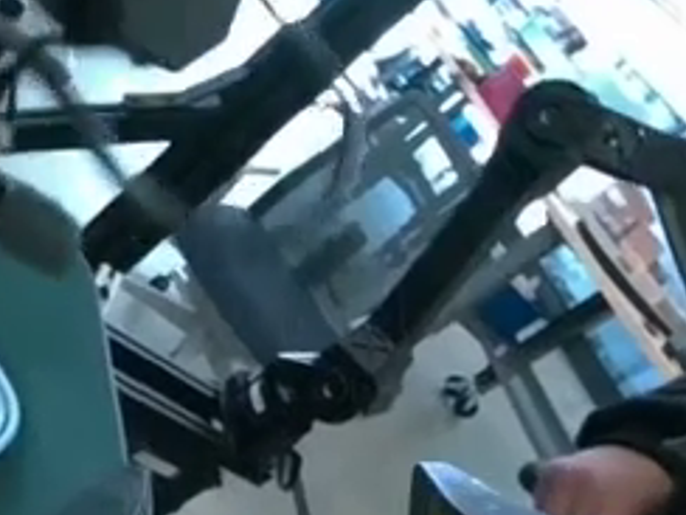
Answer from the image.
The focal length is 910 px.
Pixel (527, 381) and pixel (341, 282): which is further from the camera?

That's pixel (527, 381).

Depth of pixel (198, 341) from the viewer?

2.45 meters from the camera.

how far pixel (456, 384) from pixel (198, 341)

Somewhere around 2.14 meters.

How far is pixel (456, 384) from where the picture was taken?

Close to 4.35 meters.

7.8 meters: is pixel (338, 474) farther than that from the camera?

No

